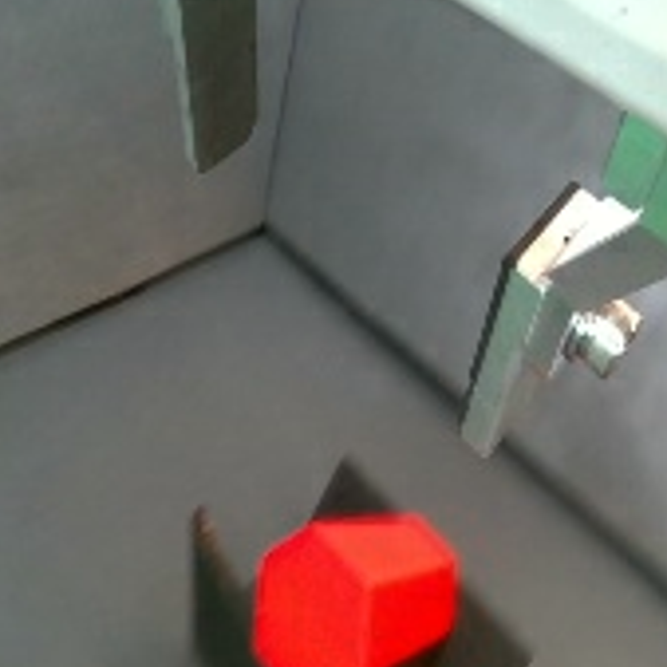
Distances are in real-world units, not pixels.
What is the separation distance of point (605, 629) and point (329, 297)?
0.261 metres

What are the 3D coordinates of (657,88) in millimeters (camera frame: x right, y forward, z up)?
(35, 69, 20)

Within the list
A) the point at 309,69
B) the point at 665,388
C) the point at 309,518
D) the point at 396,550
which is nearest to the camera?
the point at 396,550

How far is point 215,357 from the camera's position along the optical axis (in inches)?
16.88

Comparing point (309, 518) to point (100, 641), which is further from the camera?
point (309, 518)

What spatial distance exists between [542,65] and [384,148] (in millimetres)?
123

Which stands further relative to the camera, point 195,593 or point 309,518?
point 309,518

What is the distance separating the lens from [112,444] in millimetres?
364

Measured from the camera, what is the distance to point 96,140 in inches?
17.45

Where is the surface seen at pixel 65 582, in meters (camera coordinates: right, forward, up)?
(-0.137, 0.302, -0.095)

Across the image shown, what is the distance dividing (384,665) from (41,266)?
313mm

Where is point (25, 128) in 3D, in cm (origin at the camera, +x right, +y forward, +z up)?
(-20.9, 41.3, 10.4)

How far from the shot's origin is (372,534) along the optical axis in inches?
9.87

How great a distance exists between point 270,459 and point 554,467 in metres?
0.180

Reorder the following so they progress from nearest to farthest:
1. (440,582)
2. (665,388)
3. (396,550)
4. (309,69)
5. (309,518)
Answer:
(396,550) < (440,582) < (309,518) < (665,388) < (309,69)

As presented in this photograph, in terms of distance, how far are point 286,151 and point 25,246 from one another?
0.226m

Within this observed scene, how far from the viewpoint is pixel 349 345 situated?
463 mm

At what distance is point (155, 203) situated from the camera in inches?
18.41

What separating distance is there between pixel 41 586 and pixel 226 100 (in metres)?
0.234

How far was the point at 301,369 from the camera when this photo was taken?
1.431 ft

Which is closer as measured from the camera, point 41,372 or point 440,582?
point 440,582

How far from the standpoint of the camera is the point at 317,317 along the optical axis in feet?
1.566

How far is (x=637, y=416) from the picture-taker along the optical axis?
0.385 m
